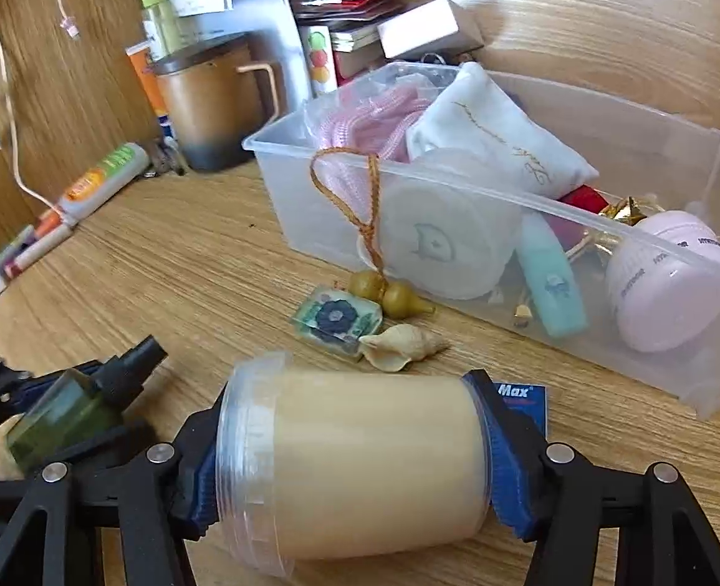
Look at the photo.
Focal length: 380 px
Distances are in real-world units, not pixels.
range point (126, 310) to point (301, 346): 5.0 inches
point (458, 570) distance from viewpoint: 4.1 inches
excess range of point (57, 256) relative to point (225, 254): 1.4 inches
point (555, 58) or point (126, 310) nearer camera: point (126, 310)
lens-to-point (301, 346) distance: 7.1 inches
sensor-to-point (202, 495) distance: 2.6 inches
